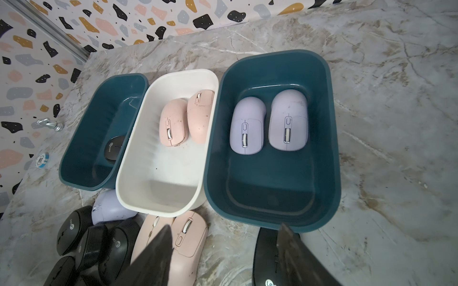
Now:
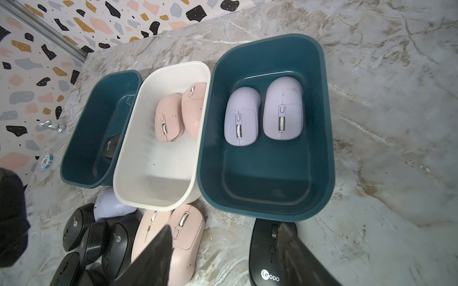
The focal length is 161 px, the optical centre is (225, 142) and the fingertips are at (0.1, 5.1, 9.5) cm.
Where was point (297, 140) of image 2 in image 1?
[302, 152]
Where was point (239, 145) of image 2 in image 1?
[245, 154]
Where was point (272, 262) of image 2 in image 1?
[276, 272]
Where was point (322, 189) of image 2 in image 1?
[328, 201]
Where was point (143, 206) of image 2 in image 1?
[145, 211]
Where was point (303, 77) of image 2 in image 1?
[308, 91]
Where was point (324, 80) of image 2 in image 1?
[330, 96]
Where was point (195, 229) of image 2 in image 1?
[198, 236]
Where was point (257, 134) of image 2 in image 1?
[262, 143]
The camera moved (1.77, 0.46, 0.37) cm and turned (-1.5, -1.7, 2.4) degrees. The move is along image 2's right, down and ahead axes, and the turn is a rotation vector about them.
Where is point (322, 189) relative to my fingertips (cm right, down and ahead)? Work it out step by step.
Same point in image 1: (328, 201)
Lens distortion: small
Without the rotation = (328, 201) rotated by (1.5, 1.7, -2.4) degrees = (336, 193)
Shift in x = 336 - 322 = 14 px
Pixels from centre = 336 - 225 = 111 px
Depth = (focal length * move right - pixels from centre * move ahead) / shift = (161 * 1.77 - 111 * 0.37) / 14 = (284.97 - 41.07) / 14 = 243.9 / 14 = 17.4 cm
Right of the camera ~ 10.6 cm
Down from the camera ~ 4.8 cm
Offset = (right, down, depth) - fingertips = (10.6, 4.8, 17.4) - (0.1, 5.1, 9.5) = (10.5, -0.3, 7.9) cm
Is that point where the fingertips would close? no
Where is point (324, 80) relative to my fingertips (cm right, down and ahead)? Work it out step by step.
Same point in image 1: (330, 96)
Lens distortion: small
Without the rotation = (330, 96) rotated by (1.5, 1.7, -2.4) degrees = (336, 86)
Shift in x = 336 - 324 = 12 px
Pixels from centre = 336 - 225 = 111 px
Depth = (focal length * move right - pixels from centre * move ahead) / shift = (161 * 1.77 - 111 * 0.37) / 12 = (284.97 - 41.07) / 12 = 243.9 / 12 = 20.3 cm
Right of the camera ~ 12.5 cm
Down from the camera ~ -7.3 cm
Offset = (right, down, depth) - fingertips = (12.5, -7.3, 20.3) - (0.1, 5.1, 9.5) = (12.4, -12.4, 10.8) cm
Is that point where the fingertips would close? no
